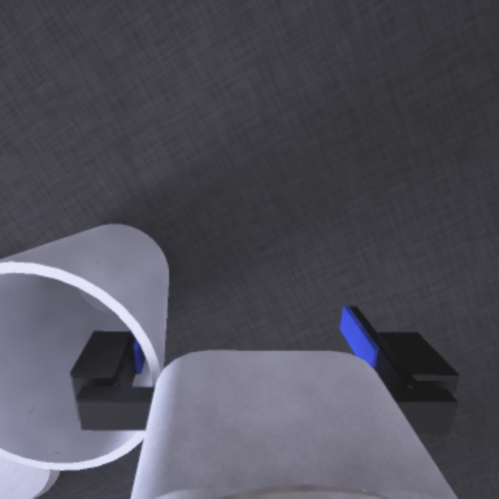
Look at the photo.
If I want the fingers aimed exactly at the cup, how do I shift them without going forward? Answer in a sentence.
Answer: Move 8.9 cm to the left and 1.0 cm down.
For a student exercise: find the displacement, in the gripper frame, from the fingertips to the spot at (72,345). Answer in a sentence.
Answer: 7.8 cm to the left, 1.9 cm down and 0.6 cm forward to get there.
How much do I need to move up or down, in my own frame, to center the gripper on the spot at (198,322)? Tell me briefly.
Answer: Should be 2.5 cm down.
Going 2.3 cm along the direction the fingers point: short of the spot at (34,50) still?
Answer: Yes
Quick one: in the hand's frame, is the spot at (34,50) up or down from the tool line, and how far? Answer in a sentence.
Answer: I'd say 10.5 cm up.
